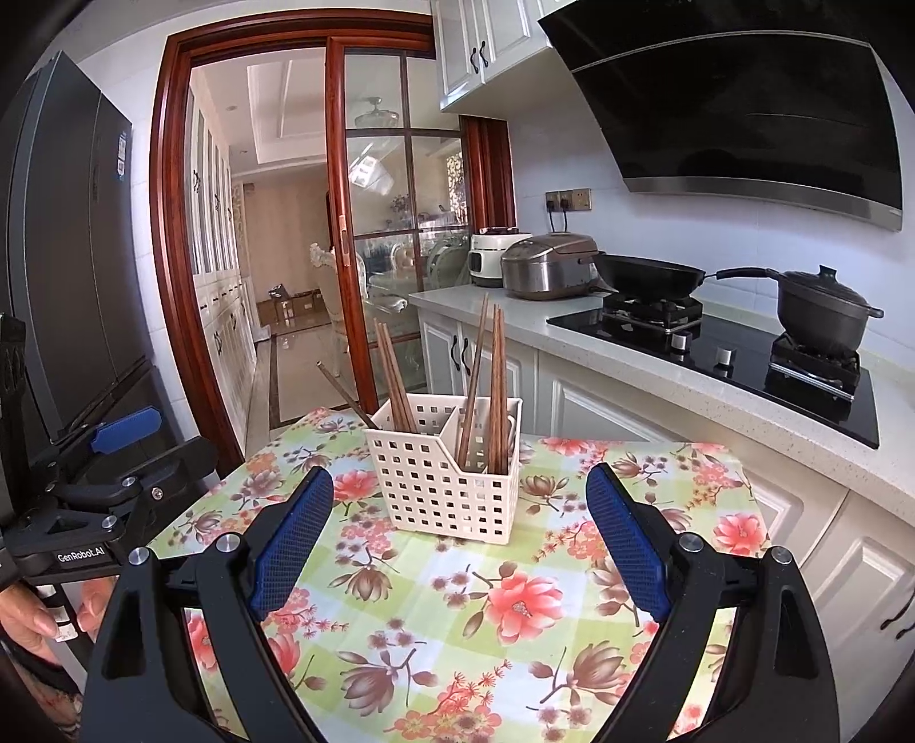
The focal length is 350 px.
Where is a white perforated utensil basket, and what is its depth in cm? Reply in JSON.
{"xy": [427, 494], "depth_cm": 35.3}
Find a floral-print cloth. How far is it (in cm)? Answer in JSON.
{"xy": [401, 635], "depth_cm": 26.1}
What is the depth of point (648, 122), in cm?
66.6
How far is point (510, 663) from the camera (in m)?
0.227
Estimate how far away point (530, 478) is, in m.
0.465
